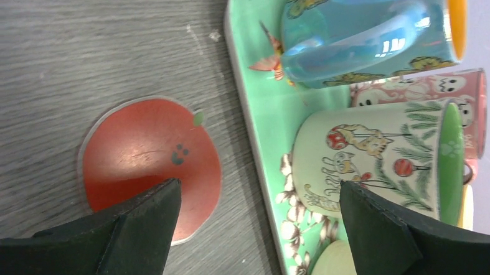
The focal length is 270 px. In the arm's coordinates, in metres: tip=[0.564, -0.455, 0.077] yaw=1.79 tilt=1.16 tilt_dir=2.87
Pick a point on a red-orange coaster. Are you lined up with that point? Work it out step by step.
Red-orange coaster: pixel (147, 144)
Spot straight below the gripper: (211, 180)
Gap right in the image ≈ -0.043 m
Gap up in the image ≈ 0.021 m
Image right, in the arm's axes = (cos(yaw), sin(yaw)) = (cos(1.79), sin(1.79)) = (-0.217, 0.976)
Image up, in the arm's axes = (-sin(yaw), cos(yaw)) = (-0.976, -0.217)
Move = gap right * image right + gap up * image up = -0.043 * (-0.217, 0.976) + 0.021 * (-0.976, -0.217) = (-0.011, -0.047) m
New position = tip + move = (0.564, -0.455) + (-0.011, -0.047) = (0.553, -0.502) m
Length of the move = sqrt((-0.011)^2 + (-0.047)^2) = 0.048 m
Lined up (within 0.02 m)? 0.048 >= 0.02, so no
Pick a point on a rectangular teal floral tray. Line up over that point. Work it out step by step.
Rectangular teal floral tray: pixel (279, 104)
Spot straight below the gripper: (211, 180)
Gap right in the image ≈ 0.061 m
Gap up in the image ≈ 0.060 m
Image right, in the arm's axes = (cos(yaw), sin(yaw)) = (cos(1.79), sin(1.79)) = (-0.217, 0.976)
Image up, in the arm's axes = (-sin(yaw), cos(yaw)) = (-0.976, -0.217)
Move = gap right * image right + gap up * image up = 0.061 * (-0.217, 0.976) + 0.060 * (-0.976, -0.217) = (-0.072, 0.047) m
New position = tip + move = (0.564, -0.455) + (-0.072, 0.047) = (0.492, -0.408) m
Length of the move = sqrt((-0.072)^2 + 0.047^2) = 0.086 m
Lined up already (within 0.02 m)? 0.086 >= 0.02, so no
